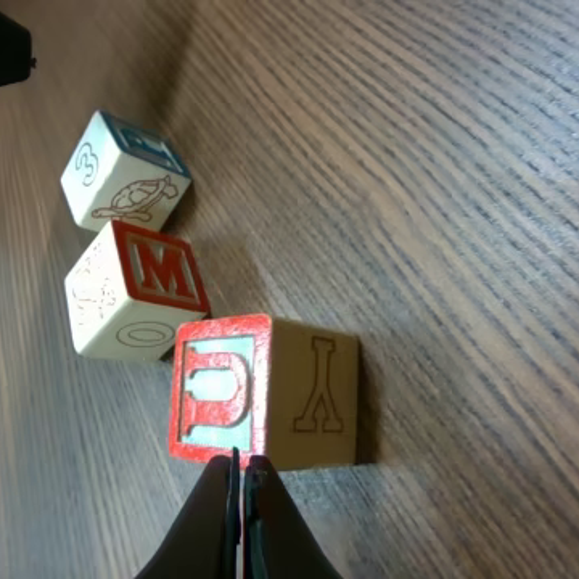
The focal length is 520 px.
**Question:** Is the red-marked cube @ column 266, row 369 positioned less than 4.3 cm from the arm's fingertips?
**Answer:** yep

